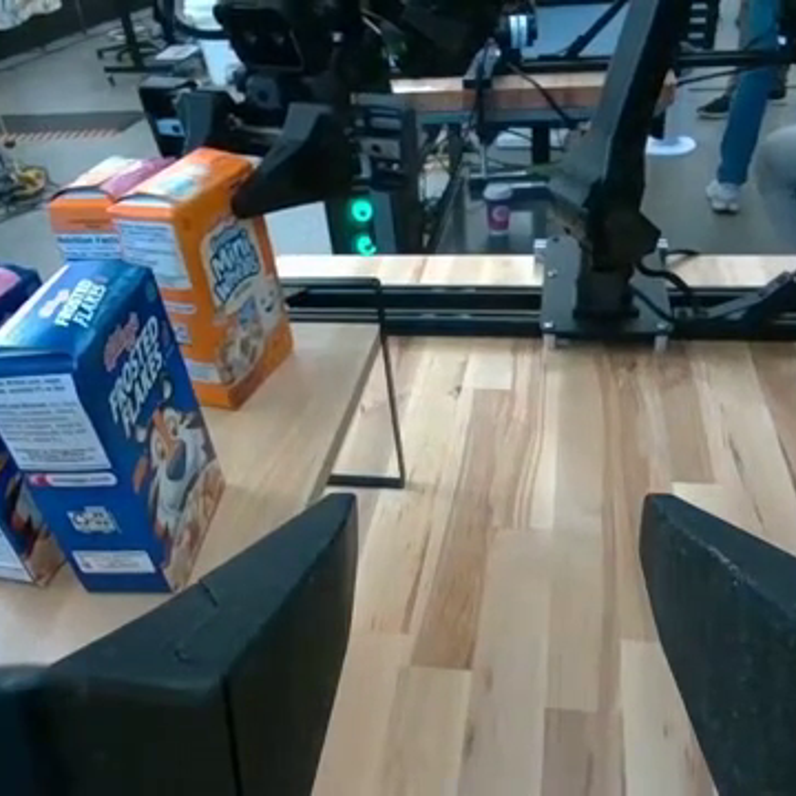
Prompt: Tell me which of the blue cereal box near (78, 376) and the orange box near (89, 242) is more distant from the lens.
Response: the orange box

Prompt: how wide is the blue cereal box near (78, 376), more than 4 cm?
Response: yes

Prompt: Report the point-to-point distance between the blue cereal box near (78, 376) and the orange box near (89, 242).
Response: 16.3 cm

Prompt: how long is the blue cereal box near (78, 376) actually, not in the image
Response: 13.0 cm

